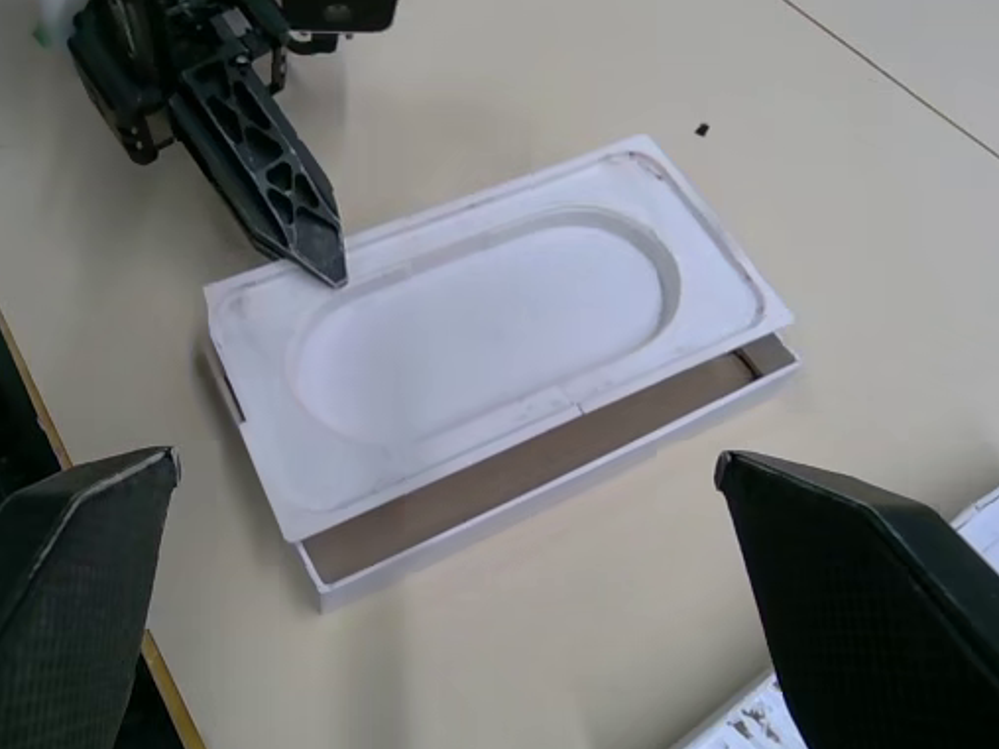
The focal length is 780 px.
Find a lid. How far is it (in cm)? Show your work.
Pixel: (494, 315)
Opposite edges: (243, 418), (715, 219)
Size in pixels = √((715 - 243)² + (418 - 219)²) = 512 px
Physical size ≈ 16.7 cm
Depth = focal length · physical size / size in pixels = 780 · 16.7 / 512 = 25.4 cm
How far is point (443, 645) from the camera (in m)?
0.224
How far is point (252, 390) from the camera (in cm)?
22.9
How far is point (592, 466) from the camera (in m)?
0.233
